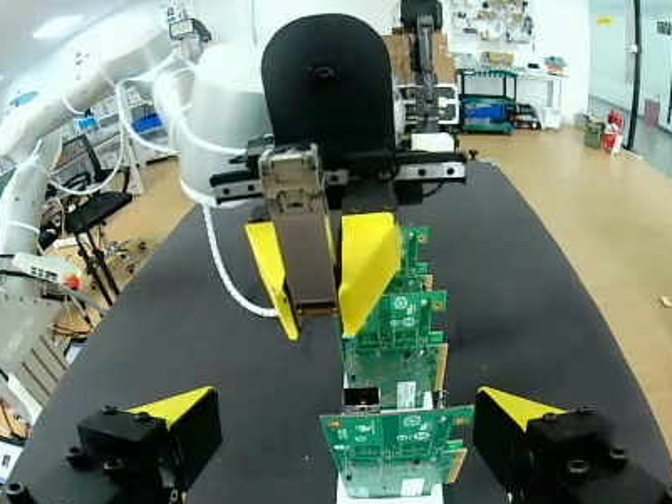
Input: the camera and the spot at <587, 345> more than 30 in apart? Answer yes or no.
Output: no
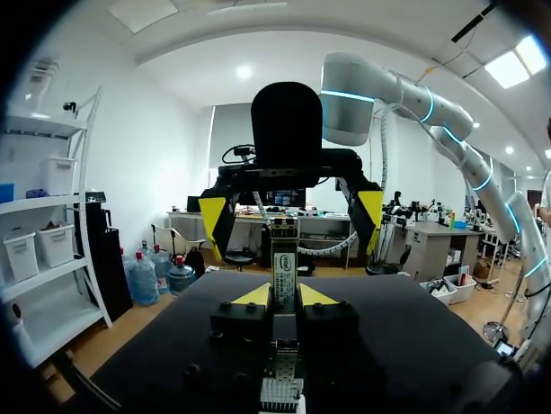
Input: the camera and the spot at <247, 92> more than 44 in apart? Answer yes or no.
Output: yes
